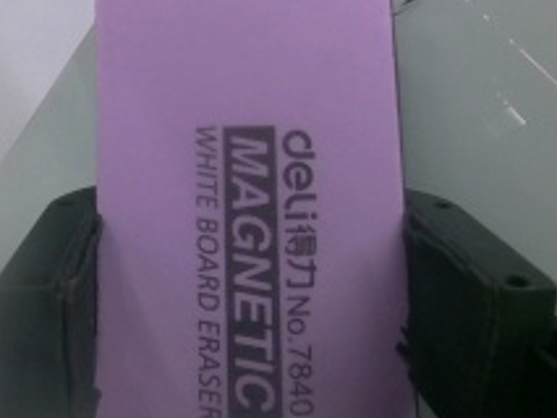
Between the spot at pixel <503, 35> and the spot at pixel <205, 327>, the object deeper in the scene is the spot at pixel <503, 35>.
Between the spot at pixel <32, 150> and the spot at pixel <485, 90>, the object deeper in the scene is the spot at pixel <32, 150>.
Between the spot at pixel <469, 69> and the spot at pixel <200, 84>, the object deeper in the scene is the spot at pixel <469, 69>.
The camera sees the spot at pixel <43, 111> at a depth of 19.5 centimeters.
Measured in 3D, the distance from the spot at pixel <43, 111> to the spot at pixel <32, 150> is 1.5 centimeters.
The vector from the spot at pixel <503, 35> to the spot at pixel <469, 69> has a length of 0.9 centimeters.
Measured in 3D, the distance from the spot at pixel <485, 90> to the spot at pixel <205, 327> is 7.9 centimeters.
